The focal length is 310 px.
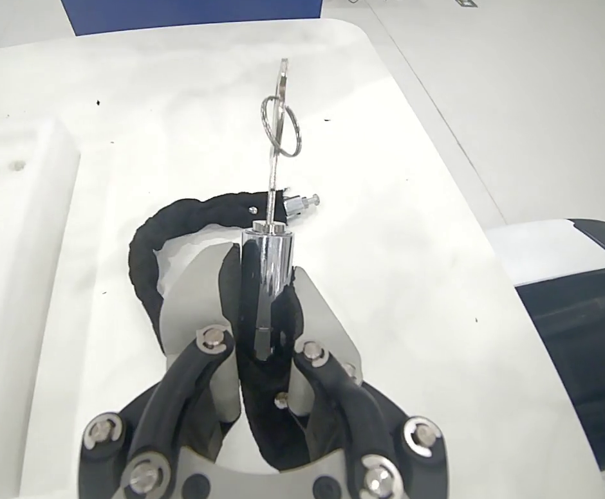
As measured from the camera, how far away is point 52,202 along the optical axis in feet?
0.78

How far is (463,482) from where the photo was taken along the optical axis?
0.19m

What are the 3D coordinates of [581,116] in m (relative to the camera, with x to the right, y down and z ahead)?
(1.334, -0.639, 1.578)

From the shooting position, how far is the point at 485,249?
293 millimetres

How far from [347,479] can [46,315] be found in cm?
25.3

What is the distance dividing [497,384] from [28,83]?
0.58 meters

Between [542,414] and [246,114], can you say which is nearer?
[542,414]

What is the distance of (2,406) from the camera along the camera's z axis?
15.3 cm

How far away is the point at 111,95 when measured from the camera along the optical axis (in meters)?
0.35

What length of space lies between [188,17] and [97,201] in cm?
38.1

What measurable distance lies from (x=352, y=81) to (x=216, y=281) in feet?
1.26

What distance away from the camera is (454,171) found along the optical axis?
1263 millimetres

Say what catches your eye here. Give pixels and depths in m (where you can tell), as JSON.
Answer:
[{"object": "chrome lock cylinder", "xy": [268, 263], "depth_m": 0.113}, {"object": "key", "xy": [276, 146]}]

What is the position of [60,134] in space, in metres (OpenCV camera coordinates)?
(-0.226, -0.111, 0.266)

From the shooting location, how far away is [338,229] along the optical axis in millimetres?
284

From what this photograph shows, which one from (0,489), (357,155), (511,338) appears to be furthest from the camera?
(357,155)

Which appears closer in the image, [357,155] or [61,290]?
[61,290]

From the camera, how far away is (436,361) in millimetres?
232
